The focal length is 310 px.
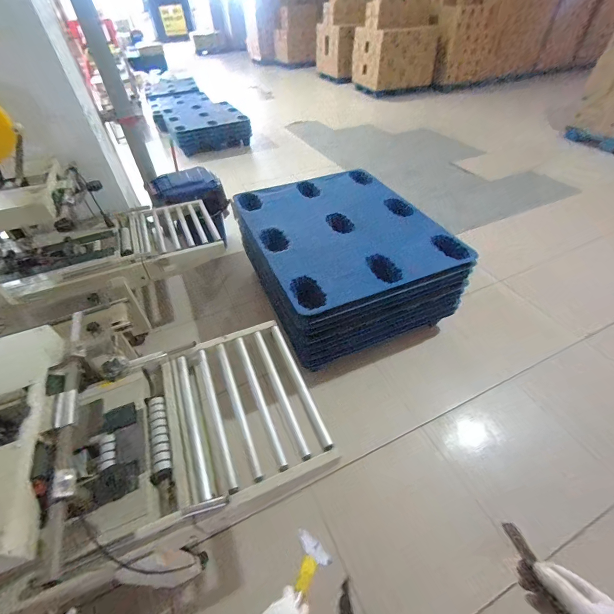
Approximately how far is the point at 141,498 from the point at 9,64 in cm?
191.4

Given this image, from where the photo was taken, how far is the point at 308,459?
92.5cm

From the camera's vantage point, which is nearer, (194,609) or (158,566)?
(158,566)

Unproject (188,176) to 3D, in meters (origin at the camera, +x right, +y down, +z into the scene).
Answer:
(-0.793, -0.869, 2.096)

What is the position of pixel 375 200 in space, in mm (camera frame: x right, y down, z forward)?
(421, -659, 1937)

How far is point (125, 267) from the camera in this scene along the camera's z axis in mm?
1507

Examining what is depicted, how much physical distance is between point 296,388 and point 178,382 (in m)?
0.41

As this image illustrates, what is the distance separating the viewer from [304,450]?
0.94 metres

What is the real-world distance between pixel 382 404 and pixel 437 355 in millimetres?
573

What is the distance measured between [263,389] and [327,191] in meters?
1.38

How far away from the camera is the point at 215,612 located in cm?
105.5

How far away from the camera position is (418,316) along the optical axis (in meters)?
1.80

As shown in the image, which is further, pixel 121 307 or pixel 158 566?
pixel 121 307

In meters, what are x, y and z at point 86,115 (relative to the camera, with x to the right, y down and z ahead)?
(-1.124, -0.974, 1.599)

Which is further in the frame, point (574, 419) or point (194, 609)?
point (574, 419)

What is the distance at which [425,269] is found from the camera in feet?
5.14

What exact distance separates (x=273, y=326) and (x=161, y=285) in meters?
1.37

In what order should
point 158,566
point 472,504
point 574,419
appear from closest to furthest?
point 158,566
point 472,504
point 574,419

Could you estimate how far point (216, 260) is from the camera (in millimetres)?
2306

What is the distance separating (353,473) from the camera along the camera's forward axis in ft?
4.29

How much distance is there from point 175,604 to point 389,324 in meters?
1.47

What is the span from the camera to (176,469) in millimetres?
905

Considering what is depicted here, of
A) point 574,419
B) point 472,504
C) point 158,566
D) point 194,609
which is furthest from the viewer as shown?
point 574,419
